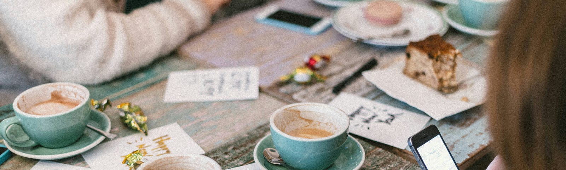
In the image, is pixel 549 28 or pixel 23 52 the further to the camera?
pixel 23 52

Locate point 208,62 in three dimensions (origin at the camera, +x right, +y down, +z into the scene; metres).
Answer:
(-0.21, -0.06, 1.24)

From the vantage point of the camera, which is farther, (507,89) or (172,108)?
(172,108)

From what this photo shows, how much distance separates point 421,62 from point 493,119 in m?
0.61

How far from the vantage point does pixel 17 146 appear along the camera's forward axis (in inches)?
31.2

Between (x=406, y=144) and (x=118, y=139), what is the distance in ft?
1.82

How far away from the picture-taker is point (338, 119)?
2.46 feet

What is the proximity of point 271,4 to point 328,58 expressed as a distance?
527 millimetres

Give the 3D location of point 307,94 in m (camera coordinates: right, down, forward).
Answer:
(0.06, 0.02, 1.05)

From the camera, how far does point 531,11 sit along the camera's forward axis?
410mm

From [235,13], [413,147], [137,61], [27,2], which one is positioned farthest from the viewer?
[235,13]

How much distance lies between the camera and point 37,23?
101 cm

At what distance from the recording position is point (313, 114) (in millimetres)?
777

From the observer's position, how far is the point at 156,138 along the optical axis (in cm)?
88

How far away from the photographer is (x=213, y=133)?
35.4 inches

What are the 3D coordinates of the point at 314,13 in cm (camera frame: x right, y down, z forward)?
(11, -25, 154)

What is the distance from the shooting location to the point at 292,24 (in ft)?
4.72

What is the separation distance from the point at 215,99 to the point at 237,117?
10 cm

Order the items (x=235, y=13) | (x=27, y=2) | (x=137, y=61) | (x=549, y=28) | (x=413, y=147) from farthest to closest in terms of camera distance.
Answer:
1. (x=235, y=13)
2. (x=137, y=61)
3. (x=27, y=2)
4. (x=413, y=147)
5. (x=549, y=28)

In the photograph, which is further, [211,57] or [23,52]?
[211,57]

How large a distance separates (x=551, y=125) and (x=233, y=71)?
0.85 meters

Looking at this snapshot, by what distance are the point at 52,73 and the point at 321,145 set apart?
760 millimetres

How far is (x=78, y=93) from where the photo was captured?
32.7 inches
